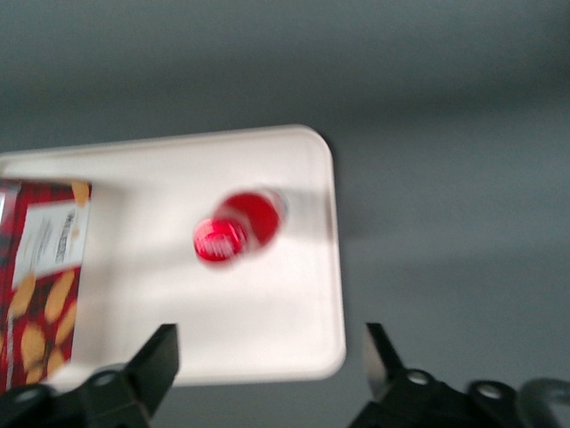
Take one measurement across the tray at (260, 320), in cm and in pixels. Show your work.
True size ≈ 28.0 cm
Edge pixels: (163, 138), (187, 385)
Size in the image = √((187 - 163)² + (385 - 138)²) = 248 px
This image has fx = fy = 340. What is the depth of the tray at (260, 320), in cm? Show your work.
Distance from the camera = focal length · true size / size in the image = 340 · 28.0 / 248 = 38.4 cm
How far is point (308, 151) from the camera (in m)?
0.37
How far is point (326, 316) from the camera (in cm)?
37.8
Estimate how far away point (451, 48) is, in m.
0.35
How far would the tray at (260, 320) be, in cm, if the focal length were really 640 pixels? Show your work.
Distance from the camera = focal length · true size / size in the image = 640 · 28.0 / 248 = 72.3 cm
